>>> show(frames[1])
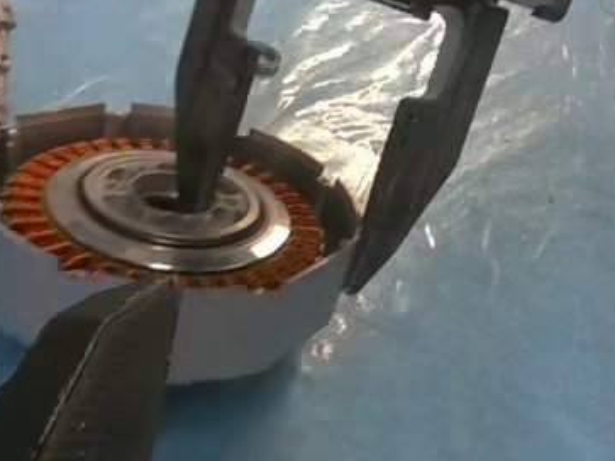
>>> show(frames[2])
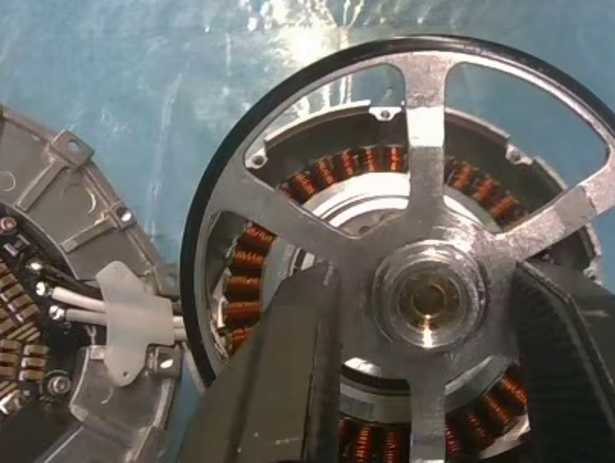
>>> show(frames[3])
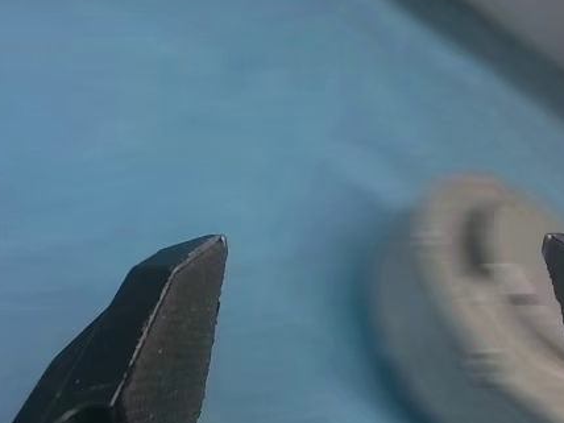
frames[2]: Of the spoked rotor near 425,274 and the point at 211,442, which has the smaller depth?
The point at 211,442.
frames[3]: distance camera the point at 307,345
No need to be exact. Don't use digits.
Sixteen centimetres.
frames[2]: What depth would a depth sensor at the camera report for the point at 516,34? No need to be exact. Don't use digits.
Twenty-three centimetres.
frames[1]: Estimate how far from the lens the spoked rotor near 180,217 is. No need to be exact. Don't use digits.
Seventeen centimetres.
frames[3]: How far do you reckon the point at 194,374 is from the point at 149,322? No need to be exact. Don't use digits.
Two centimetres.
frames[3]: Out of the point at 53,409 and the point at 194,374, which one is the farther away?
The point at 194,374.
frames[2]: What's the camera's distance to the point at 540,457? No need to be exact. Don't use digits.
Eight centimetres.
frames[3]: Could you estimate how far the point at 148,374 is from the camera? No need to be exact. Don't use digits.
Seven centimetres.
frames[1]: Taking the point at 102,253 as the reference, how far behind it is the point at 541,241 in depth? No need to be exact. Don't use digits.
Twelve centimetres.
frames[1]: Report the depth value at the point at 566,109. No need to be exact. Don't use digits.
Thirty-seven centimetres.
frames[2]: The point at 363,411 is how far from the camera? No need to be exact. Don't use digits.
Twelve centimetres.
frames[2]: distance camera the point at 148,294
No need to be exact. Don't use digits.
Twelve centimetres.
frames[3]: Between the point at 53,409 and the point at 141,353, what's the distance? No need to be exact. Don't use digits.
One centimetre.
